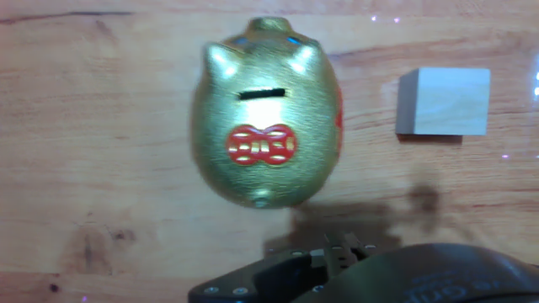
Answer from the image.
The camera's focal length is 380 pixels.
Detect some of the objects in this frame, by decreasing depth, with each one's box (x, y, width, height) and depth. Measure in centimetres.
- wooden cube: [396, 67, 94, 69]; 32.7 cm
- gold piggy bank: [191, 18, 151, 190]; 27.0 cm

